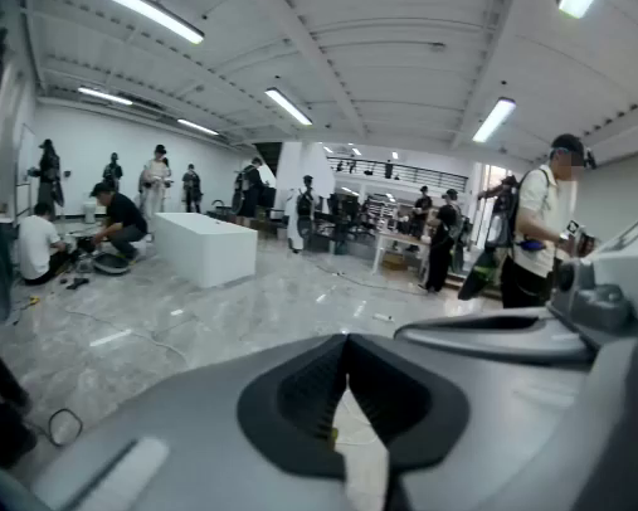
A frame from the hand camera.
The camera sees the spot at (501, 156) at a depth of 2.1 metres.
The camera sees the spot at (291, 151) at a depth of 3.4 metres.
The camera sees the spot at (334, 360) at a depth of 0.1 metres.
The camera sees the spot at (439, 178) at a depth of 3.0 metres.
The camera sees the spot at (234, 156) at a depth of 3.7 metres.
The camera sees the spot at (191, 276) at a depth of 1.6 metres.
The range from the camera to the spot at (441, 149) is 2.6 metres.
